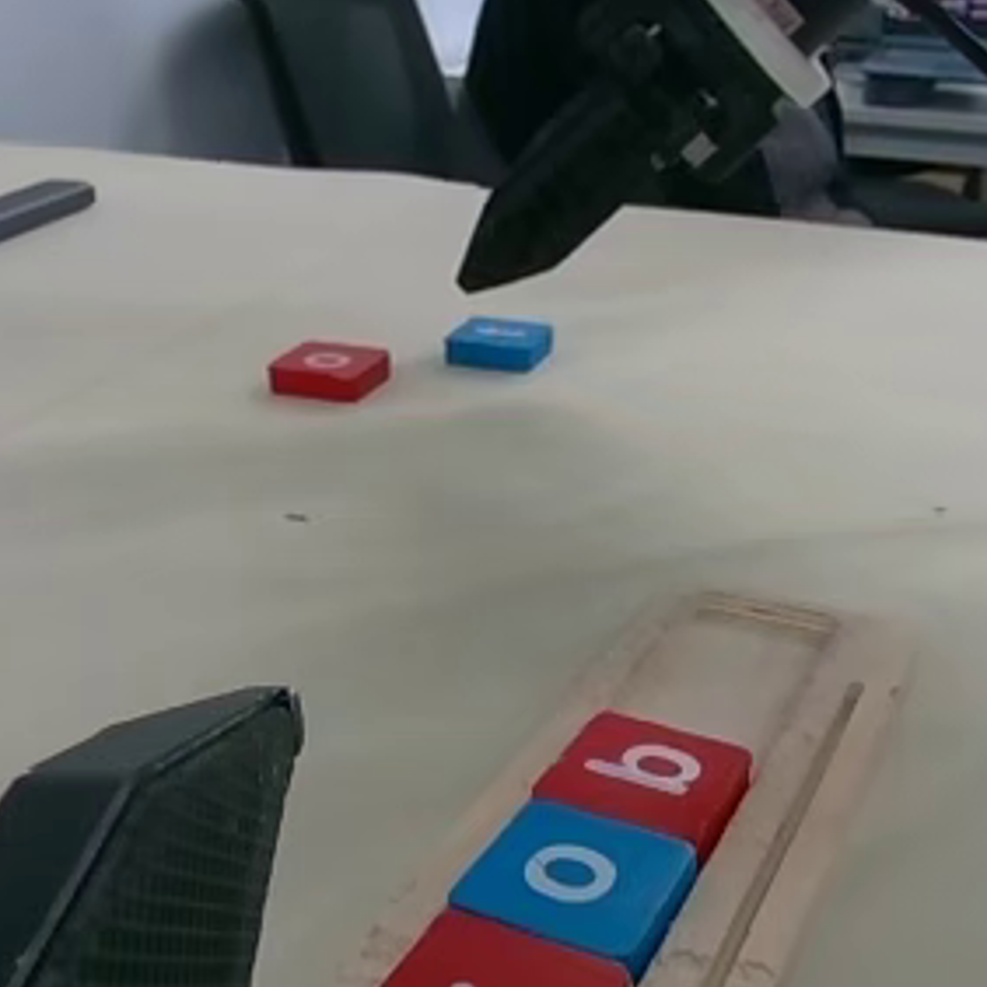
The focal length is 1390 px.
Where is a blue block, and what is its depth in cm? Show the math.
Location: (586, 880)
Opposite edges: (490, 843), (672, 915)
Size in the image = sqrt((672 - 490)^2 + (915 - 843)^2) = 196 px
Actual size: about 3.6 cm
Distance = focal length * actual size / size in the image = 1390 * 3.6 / 196 = 25.5 cm
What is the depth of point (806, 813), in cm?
28.2
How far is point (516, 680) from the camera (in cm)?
33.2
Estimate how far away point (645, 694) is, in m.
0.321
